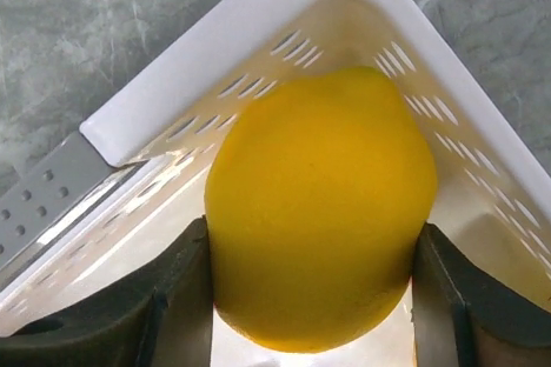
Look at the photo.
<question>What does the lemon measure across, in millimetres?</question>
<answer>57 mm</answer>
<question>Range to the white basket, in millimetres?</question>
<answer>101 mm</answer>
